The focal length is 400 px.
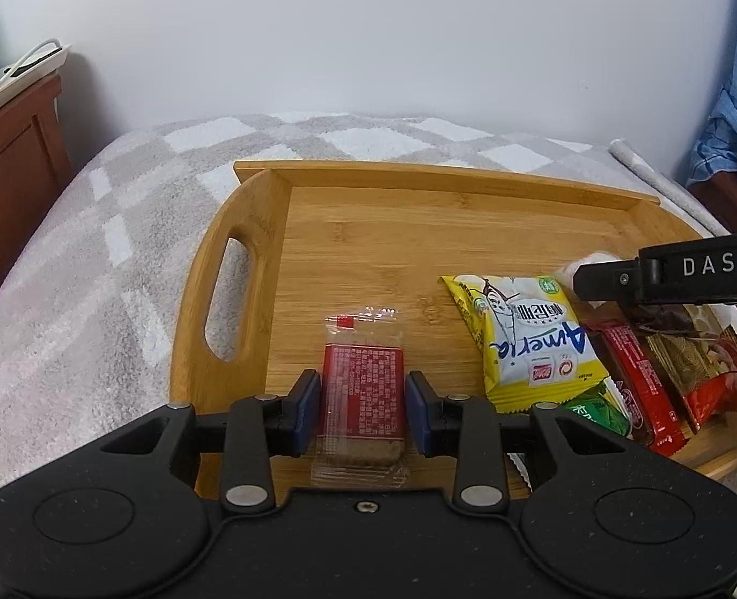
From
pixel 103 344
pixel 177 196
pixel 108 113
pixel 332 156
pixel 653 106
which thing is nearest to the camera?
pixel 103 344

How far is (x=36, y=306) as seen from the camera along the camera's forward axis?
8.39 inches

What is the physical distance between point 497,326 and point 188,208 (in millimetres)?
231

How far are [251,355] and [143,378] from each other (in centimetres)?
6.3

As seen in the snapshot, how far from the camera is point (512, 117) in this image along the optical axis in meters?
0.481

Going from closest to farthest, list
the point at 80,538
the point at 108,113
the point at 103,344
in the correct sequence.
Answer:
the point at 80,538
the point at 103,344
the point at 108,113

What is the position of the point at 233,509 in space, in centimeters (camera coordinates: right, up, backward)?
(-2.2, -3.5, -5.7)

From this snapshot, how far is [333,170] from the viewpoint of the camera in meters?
0.274

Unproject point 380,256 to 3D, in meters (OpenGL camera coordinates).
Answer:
(0.007, 0.026, -0.237)

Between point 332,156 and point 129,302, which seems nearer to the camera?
point 129,302

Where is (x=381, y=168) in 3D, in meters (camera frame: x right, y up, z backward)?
(0.009, 0.094, -0.276)

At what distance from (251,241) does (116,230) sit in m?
0.131

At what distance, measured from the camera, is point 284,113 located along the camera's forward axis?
0.438 m

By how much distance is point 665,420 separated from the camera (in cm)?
15.2

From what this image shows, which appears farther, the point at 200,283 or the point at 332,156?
the point at 332,156

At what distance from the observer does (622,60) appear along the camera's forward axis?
0.402 m

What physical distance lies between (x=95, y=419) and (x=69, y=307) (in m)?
0.096

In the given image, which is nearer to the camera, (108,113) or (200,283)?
(200,283)

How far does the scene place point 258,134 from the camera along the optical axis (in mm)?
375

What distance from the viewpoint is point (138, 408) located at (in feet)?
0.550

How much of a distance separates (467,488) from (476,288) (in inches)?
5.70

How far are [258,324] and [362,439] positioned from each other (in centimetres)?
7.8

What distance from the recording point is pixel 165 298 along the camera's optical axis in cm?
21.4
